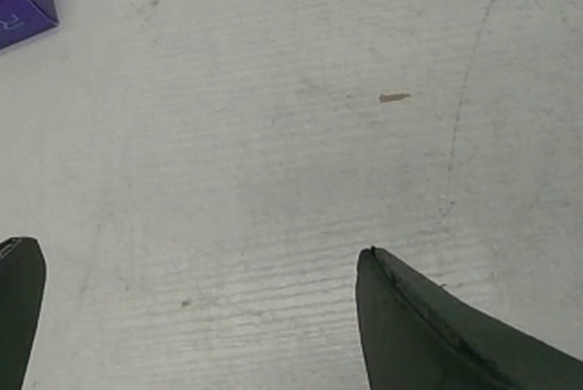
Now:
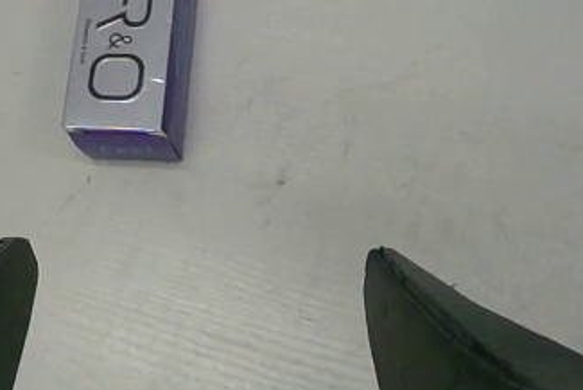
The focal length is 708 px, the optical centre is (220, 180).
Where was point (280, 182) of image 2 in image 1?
[154, 3]
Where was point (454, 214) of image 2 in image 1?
out of view
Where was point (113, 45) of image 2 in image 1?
out of view
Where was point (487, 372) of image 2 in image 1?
on the gripper
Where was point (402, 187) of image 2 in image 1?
out of view
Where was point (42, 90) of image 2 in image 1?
out of view
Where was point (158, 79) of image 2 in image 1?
out of view
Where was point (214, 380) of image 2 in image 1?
[153, 199]
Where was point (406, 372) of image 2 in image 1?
on the gripper
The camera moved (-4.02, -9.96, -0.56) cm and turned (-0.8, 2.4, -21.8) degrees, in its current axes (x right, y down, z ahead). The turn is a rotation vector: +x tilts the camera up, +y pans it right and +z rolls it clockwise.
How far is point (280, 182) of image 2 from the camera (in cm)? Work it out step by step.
Match in image 1: (154, 3)
Lens distortion: small
Without the rotation = (154, 3) rotated by (0.8, -2.4, 21.8) degrees = (197, -25)
Parallax in y = -25 − 182 = -207 px
Pixels from centre = -25 − 180 = -205 px
Depth = (focal length × move down − pixels from centre × move ahead) ÷ parallax = (708 × (-9.96) − (-205) × (-0.56)) ÷ (-207) = (-7051.68 − 114.8) ÷ (-207) = -7166.48 ÷ (-207) = 34.6 cm
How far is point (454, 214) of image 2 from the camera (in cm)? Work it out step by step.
Match in image 1: out of view, so can't triangulate
Depth by eye ≈ 33.2 cm
